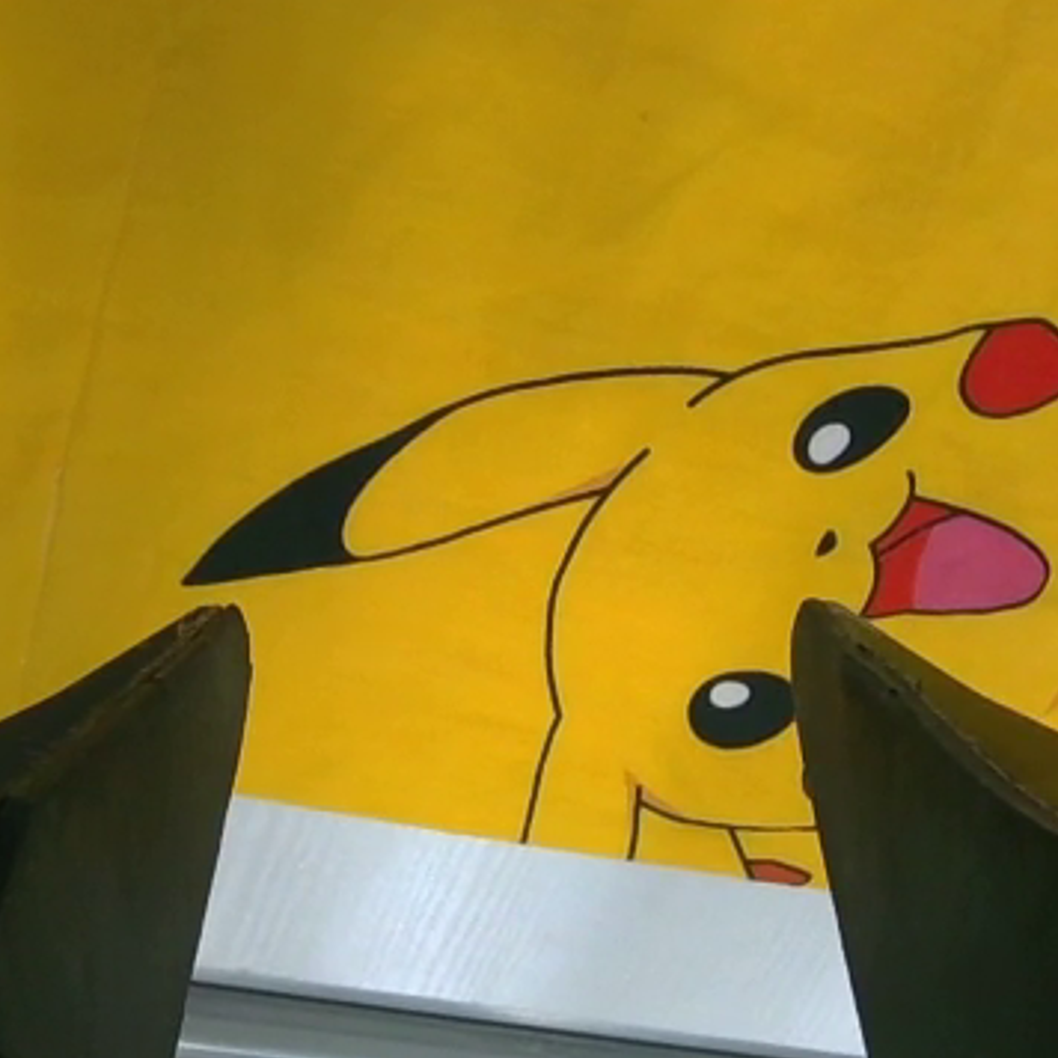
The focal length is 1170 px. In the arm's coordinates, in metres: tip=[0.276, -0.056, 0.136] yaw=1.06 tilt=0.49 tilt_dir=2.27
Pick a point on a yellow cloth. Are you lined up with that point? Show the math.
Yellow cloth: pixel (364, 105)
Going straight down, the gripper lands at: (421, 357)
Error right in the image ≈ -0.009 m
Error up in the image ≈ 0.053 m
Image right, in the arm's axes = (cos(yaw), sin(yaw)) = (cos(1.06), sin(1.06)) = (0.489, 0.872)
Image up, in the arm's axes = (-sin(yaw), cos(yaw)) = (-0.872, 0.489)
Move = error right * image right + error up * image up = -0.009 * (0.489, 0.872) + 0.053 * (-0.872, 0.489) = (-0.051, 0.018) m
New position = tip + move = (0.276, -0.056) + (-0.051, 0.018) = (0.225, -0.038) m
Distance to move = sqrt((-0.051)^2 + 0.018^2) = 0.054 m
Lined up (within 0.02 m)? 0.054 >= 0.02, so no
